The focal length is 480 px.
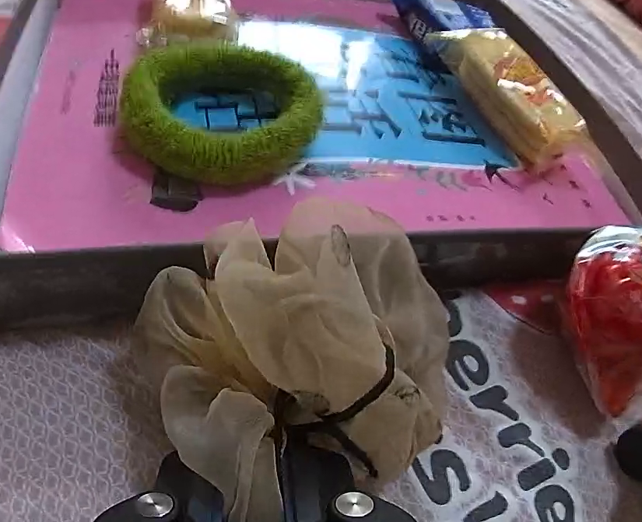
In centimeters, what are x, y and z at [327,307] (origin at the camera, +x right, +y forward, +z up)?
(0.1, 9.8, -1.0)

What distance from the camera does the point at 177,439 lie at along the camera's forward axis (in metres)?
0.087

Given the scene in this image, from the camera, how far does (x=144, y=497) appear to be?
75 millimetres

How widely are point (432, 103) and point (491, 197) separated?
65mm

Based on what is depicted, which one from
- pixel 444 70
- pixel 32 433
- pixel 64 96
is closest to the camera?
pixel 32 433

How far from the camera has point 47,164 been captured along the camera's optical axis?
6.08 inches

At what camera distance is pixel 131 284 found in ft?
0.400

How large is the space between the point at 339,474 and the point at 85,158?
0.466ft

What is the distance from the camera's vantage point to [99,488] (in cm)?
10.1

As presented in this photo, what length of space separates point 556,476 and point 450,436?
1.64 inches

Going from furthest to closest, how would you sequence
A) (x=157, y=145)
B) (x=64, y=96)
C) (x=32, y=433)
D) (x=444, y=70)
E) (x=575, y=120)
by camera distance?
1. (x=444, y=70)
2. (x=575, y=120)
3. (x=64, y=96)
4. (x=157, y=145)
5. (x=32, y=433)

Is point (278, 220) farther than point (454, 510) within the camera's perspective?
Yes

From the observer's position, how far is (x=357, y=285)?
108 millimetres

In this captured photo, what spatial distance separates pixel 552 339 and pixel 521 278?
2.7 centimetres

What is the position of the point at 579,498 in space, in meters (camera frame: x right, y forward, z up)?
(0.088, 0.128, -0.075)

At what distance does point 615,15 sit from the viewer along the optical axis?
591mm

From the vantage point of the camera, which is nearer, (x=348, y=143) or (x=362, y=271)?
(x=362, y=271)

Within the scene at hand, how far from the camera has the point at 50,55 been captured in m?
0.193

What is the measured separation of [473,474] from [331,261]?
8.0 centimetres

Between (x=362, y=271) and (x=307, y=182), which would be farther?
(x=307, y=182)

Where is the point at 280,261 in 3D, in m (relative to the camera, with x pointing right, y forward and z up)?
(-0.009, 0.104, 0.000)

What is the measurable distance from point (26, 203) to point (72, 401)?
0.243ft

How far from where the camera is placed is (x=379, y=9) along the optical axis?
11.52 inches
